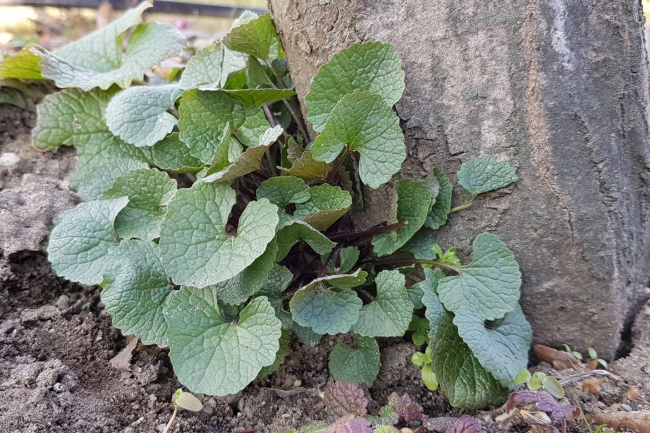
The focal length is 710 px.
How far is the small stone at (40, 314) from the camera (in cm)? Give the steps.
Edges: (19, 317), (60, 309)
True span ≈ 2.4 cm
Apparent span = √((60 − 19)² + (317 − 309)²) = 42 px
Distance from the camera = focal length × true span ÷ apparent span = 710 × 2.4 ÷ 42 = 40.6 cm
